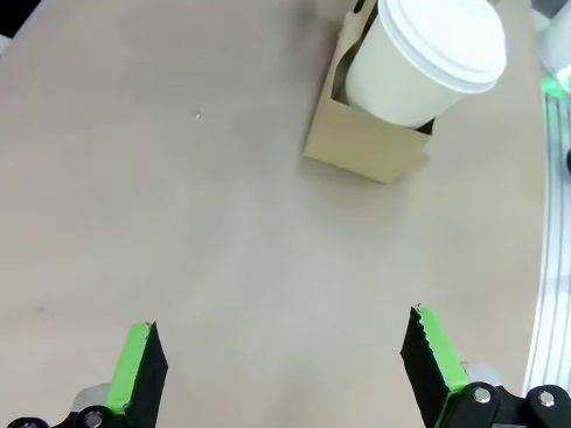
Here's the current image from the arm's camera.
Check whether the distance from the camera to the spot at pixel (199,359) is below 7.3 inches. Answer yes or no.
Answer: No
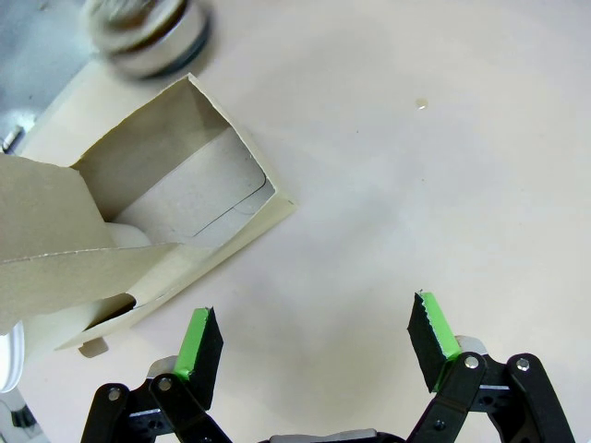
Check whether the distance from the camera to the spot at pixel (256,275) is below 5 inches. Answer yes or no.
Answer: No
